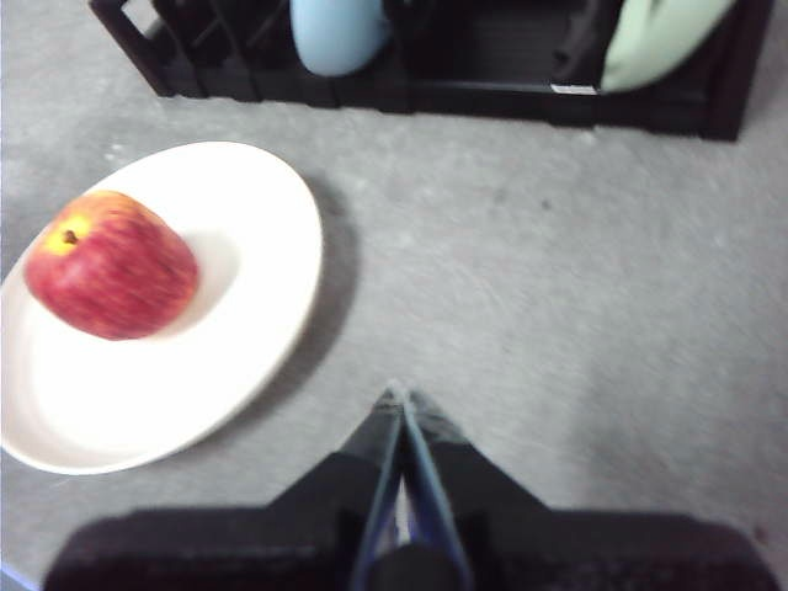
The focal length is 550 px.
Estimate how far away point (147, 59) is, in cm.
40.5
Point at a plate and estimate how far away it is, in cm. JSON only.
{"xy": [94, 405], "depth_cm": 28.7}
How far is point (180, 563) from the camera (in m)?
0.053
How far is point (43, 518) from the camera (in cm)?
27.1
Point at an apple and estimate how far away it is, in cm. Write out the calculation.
Location: (111, 270)
Endpoints: (72, 325), (155, 214)
Apparent span = √((155 - 72)² + (325 - 214)²) = 139 px
Real span ≈ 6.6 cm
Depth = focal length · real span / apparent span = 550 · 6.6 / 139 = 26.1 cm
